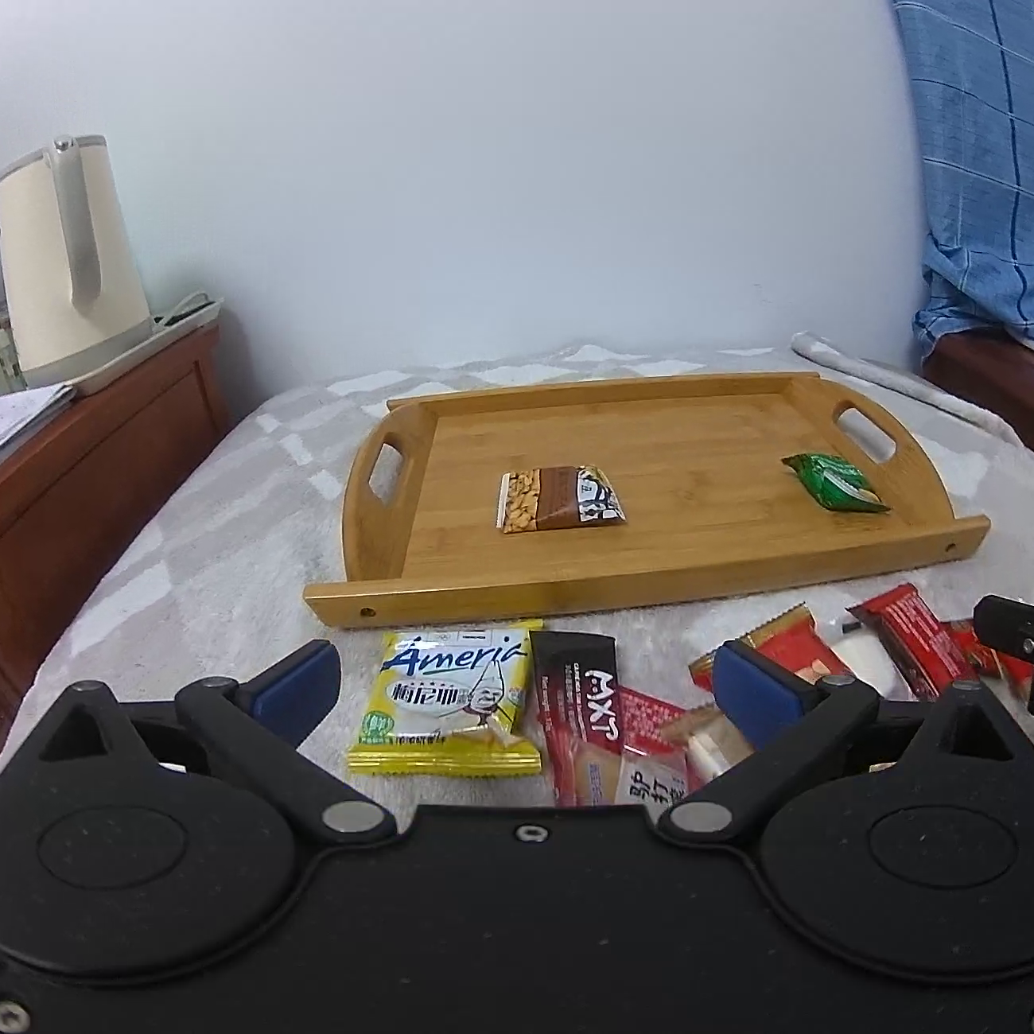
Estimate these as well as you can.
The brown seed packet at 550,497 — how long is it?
about 0.069 m
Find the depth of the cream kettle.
about 0.385 m
